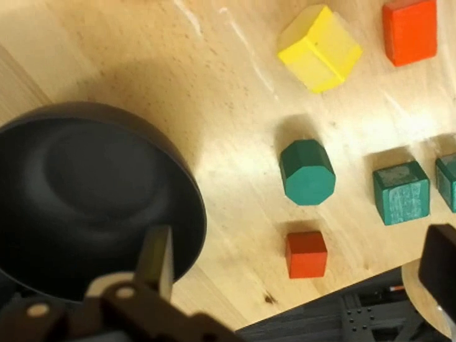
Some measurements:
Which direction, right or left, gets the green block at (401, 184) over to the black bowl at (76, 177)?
Left.
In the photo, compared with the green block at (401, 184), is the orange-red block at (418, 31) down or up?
Up.
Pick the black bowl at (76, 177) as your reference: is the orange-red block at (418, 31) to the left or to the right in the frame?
Right.
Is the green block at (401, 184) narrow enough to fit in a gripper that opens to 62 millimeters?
Yes.
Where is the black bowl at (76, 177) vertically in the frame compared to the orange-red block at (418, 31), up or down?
Down.
